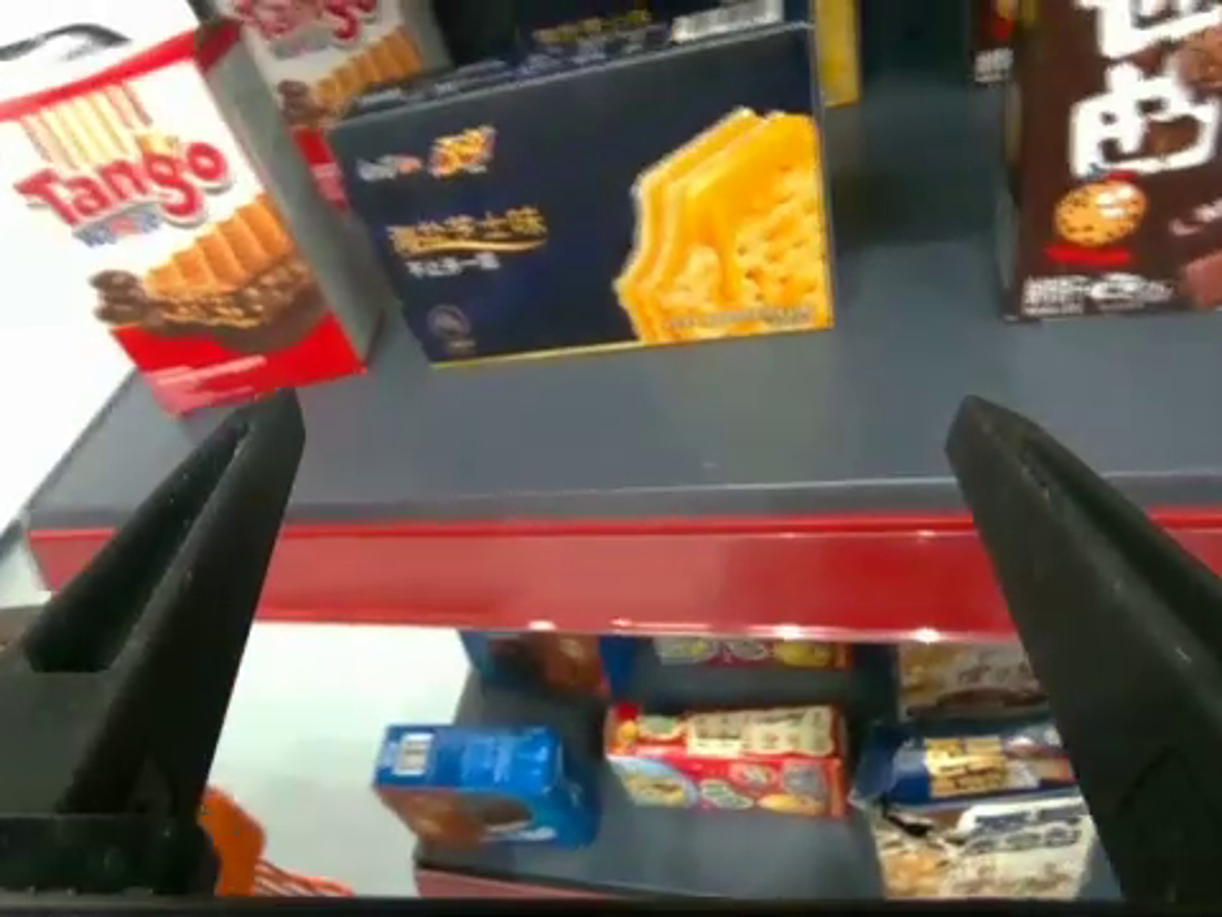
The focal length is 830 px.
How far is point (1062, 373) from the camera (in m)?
0.251
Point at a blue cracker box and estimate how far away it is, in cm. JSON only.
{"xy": [477, 785], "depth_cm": 56.3}
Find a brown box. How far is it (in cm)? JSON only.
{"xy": [1190, 143], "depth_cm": 22.1}
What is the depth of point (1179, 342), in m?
0.245
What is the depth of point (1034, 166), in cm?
23.5
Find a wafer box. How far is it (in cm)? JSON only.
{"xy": [138, 149], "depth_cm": 29.3}
